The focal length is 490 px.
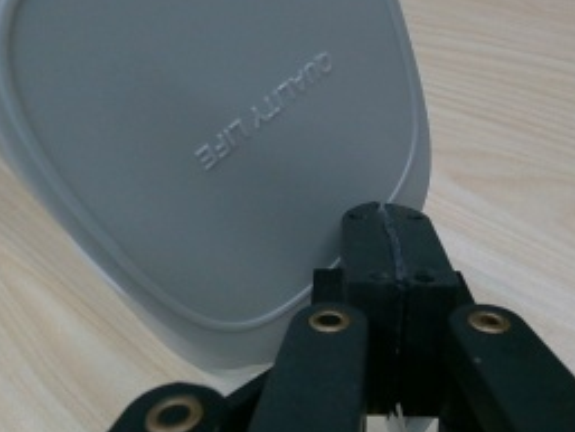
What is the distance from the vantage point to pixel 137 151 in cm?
10.0

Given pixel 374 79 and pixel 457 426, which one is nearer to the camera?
pixel 457 426

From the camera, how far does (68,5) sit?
0.235ft

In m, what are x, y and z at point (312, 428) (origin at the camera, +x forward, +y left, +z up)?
(0.052, -0.003, -0.023)

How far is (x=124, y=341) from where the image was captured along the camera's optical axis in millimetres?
233

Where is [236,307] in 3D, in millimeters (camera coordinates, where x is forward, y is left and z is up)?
(101, 10, -19)

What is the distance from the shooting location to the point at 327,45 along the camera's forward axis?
3.72 inches

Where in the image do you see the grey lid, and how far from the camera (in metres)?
(202, 135), 0.086 metres

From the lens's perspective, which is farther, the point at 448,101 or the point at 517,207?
the point at 448,101

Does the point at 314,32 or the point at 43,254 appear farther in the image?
the point at 43,254

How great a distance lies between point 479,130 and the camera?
10.67 inches

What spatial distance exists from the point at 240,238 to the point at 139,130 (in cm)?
3.0

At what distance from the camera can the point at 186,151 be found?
0.085 m

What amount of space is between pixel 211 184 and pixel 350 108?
0.121ft

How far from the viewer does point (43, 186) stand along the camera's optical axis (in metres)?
0.095

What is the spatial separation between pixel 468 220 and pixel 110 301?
182 millimetres

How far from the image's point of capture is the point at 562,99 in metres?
0.273

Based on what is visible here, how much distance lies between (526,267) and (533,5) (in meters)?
0.230
